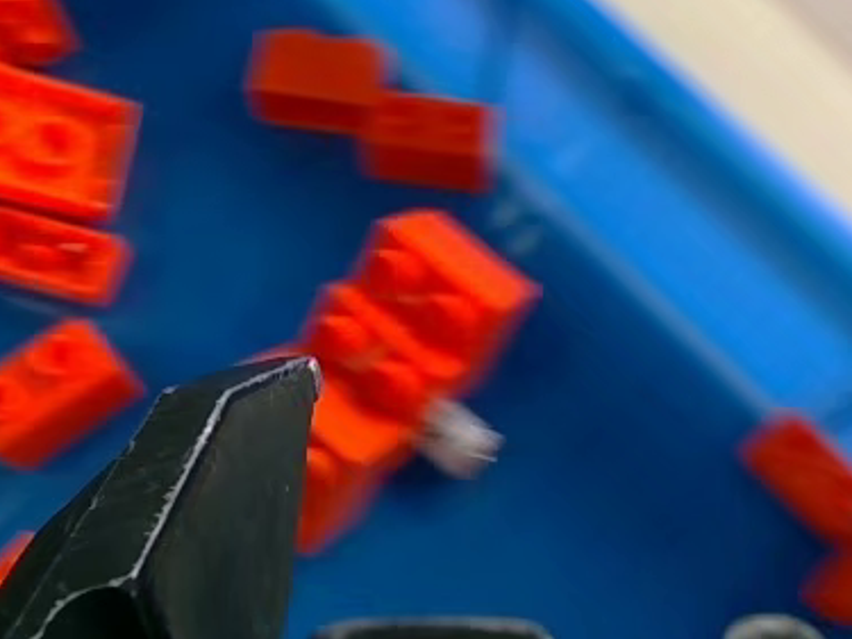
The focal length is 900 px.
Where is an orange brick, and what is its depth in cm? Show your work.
Pixel: (60, 387)
Opposite edges: (16, 352), (74, 442)
Apparent size = √((74 - 16)² + (442 - 352)²) = 107 px
Real size ≈ 2.2 cm
Depth = focal length · real size / apparent size = 900 · 2.2 / 107 = 18.5 cm
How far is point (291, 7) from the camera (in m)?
0.227
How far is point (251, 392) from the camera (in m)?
0.081
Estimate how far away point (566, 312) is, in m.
0.212
